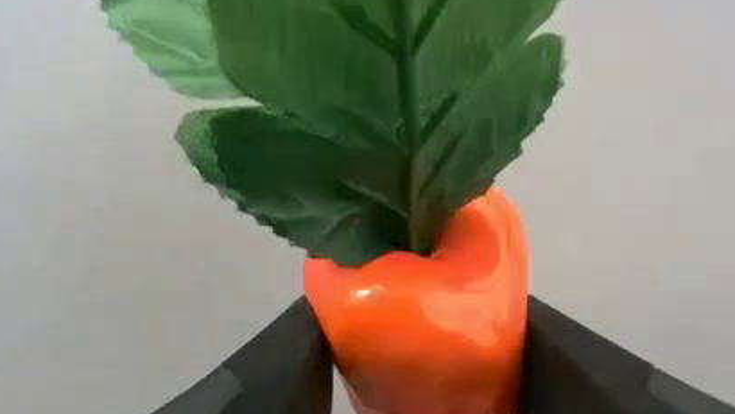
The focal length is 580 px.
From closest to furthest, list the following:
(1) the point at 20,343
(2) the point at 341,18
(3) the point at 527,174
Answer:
(2) the point at 341,18
(1) the point at 20,343
(3) the point at 527,174

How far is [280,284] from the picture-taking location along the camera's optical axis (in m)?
0.199

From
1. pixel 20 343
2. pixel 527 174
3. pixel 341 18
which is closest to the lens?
pixel 341 18

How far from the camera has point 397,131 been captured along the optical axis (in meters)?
0.072

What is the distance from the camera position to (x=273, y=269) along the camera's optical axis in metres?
0.198

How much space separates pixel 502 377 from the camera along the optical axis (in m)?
0.087

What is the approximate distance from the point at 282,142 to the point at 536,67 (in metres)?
0.033

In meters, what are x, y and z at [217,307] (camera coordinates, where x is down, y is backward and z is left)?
(0.034, -0.194, 0.050)

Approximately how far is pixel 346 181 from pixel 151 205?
13.3cm

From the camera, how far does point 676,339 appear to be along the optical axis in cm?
23.3

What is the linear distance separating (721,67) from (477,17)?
221 millimetres

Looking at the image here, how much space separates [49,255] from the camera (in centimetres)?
18.3

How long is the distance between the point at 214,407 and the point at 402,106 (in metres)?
0.041

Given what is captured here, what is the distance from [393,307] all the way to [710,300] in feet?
0.685

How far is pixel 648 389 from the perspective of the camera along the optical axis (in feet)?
0.222

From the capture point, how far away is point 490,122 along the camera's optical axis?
0.075 m

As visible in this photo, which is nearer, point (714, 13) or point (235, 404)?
point (235, 404)

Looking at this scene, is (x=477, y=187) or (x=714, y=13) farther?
(x=714, y=13)

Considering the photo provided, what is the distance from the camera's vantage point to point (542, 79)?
0.241ft

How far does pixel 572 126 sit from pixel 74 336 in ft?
0.627

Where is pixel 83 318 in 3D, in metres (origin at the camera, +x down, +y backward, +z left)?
(0.036, -0.185, 0.091)

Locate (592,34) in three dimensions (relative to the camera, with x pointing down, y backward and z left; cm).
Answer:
(-6.7, -22.5, -8.7)

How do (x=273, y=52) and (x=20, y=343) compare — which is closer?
(x=273, y=52)
